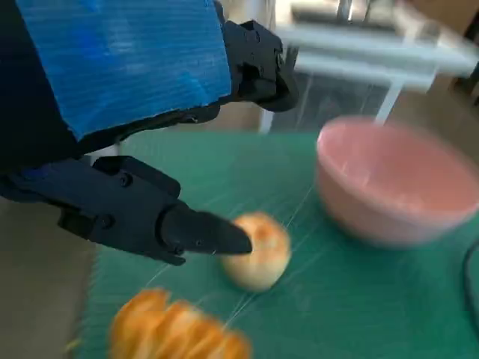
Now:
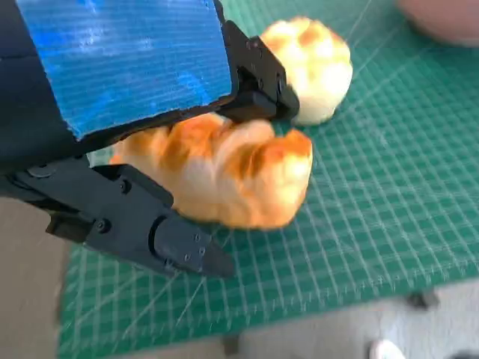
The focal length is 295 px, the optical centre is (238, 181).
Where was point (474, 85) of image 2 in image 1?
[367, 271]
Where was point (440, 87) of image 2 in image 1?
[345, 270]
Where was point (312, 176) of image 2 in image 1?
[252, 337]
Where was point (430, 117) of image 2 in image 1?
[337, 294]
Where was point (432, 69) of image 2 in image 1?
[342, 254]
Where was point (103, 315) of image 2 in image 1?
out of view
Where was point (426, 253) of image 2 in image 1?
out of view
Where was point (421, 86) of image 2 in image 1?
[333, 268]
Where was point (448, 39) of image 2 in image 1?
[352, 234]
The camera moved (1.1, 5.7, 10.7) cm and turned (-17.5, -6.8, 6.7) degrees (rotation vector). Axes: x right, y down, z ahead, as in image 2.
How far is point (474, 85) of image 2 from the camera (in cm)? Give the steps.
In image 1: (367, 271)
Lens distortion: small
Without the rotation = (367, 271) rotated by (17.5, 6.8, -6.7) degrees = (410, 163)
Shift in y = 163 − 85 = 78 px
Pixels from centre = 163 − 181 = -18 px
Depth = (focal length × move down − pixels from centre × move ahead) ÷ shift = (295 × 5.7 − (-18) × 10.7) ÷ 78 = (1681.5 − (-192.6)) ÷ 78 = 1874.1 ÷ 78 = 24.0 cm
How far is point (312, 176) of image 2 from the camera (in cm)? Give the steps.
In image 1: (252, 337)
Lens distortion: small
Without the rotation = (252, 337) rotated by (17.5, 6.8, -6.7) degrees = (296, 232)
Shift in y = 232 − 176 = 56 px
Pixels from centre = 232 − 181 = 51 px
Depth = (focal length × move down − pixels from centre × move ahead) ÷ shift = (295 × 5.7 − 51 × 10.7) ÷ 56 = (1681.5 − 545.7) ÷ 56 = 1135.8 ÷ 56 = 20.3 cm
